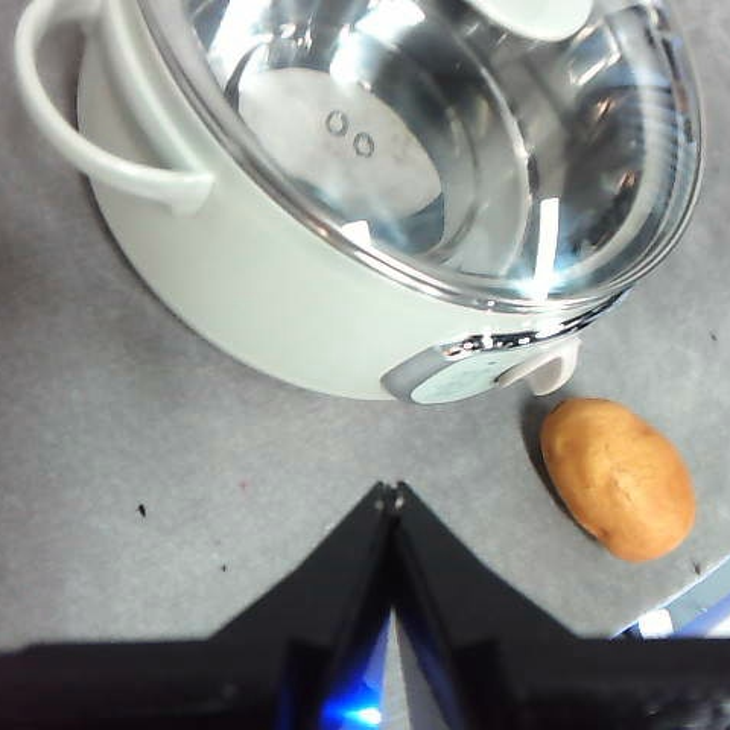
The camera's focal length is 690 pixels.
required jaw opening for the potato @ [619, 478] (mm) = 65
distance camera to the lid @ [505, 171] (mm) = 381
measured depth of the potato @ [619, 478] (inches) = 14
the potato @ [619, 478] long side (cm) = 9
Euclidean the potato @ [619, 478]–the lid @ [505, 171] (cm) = 18
